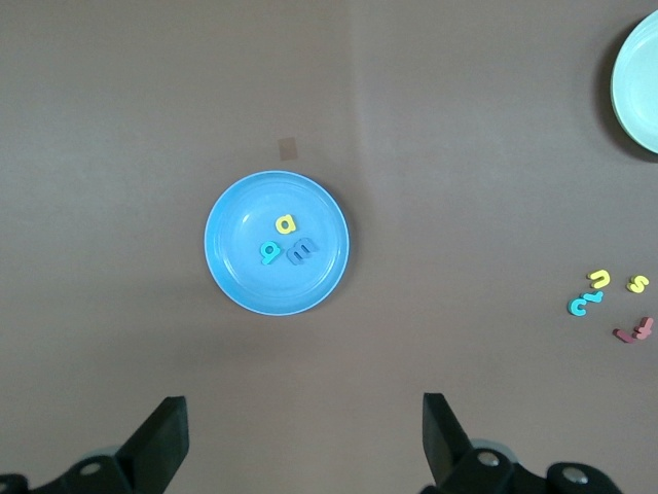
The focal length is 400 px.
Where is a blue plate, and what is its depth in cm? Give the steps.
Pixel: (278, 237)
Endpoints: (205, 243), (349, 243)
Size in the image = 349 − 205 = 144 px
Real size ≈ 19.8 cm
Depth = focal length × real size / size in the image = 400 × 19.8 / 144 = 55.0 cm
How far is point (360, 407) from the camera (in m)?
0.590
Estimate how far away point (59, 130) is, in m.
0.558
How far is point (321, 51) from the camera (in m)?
0.536
